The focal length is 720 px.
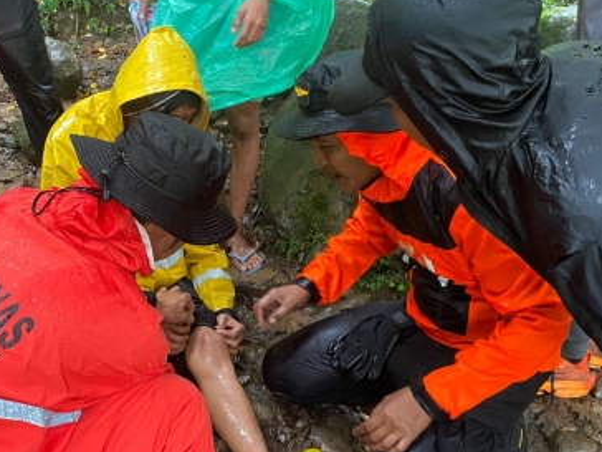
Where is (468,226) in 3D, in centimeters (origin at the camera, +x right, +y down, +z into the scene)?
(54, 0, 235)

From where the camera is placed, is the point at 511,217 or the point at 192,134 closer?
the point at 511,217

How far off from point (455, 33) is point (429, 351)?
1777 mm

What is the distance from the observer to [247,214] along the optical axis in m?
4.41

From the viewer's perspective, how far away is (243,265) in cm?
395

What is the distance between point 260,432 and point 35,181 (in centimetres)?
276

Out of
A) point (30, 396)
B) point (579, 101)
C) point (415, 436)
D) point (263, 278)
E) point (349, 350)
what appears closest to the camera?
point (579, 101)

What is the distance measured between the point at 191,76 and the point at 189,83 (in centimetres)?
5

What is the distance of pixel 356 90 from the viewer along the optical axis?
2.15 meters

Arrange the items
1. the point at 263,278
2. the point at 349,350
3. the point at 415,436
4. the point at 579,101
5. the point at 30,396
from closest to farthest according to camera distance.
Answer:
the point at 579,101
the point at 30,396
the point at 415,436
the point at 349,350
the point at 263,278

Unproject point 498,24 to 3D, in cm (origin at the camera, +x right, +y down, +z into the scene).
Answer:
(38, -39, 141)

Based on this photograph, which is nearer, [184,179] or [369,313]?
[184,179]

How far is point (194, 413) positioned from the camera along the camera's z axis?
2.30m

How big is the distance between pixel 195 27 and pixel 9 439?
2248 millimetres

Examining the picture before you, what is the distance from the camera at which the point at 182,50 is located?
9.90 ft

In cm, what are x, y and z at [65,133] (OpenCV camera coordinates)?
(-101, -40, 301)

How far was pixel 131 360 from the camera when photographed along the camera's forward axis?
6.82 ft

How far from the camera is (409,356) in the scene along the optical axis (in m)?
2.98

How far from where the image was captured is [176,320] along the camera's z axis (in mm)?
2654

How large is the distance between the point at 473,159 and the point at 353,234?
1.49 meters

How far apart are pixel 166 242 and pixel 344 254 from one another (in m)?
1.05

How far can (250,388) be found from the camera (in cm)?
332

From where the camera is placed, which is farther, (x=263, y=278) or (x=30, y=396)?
(x=263, y=278)
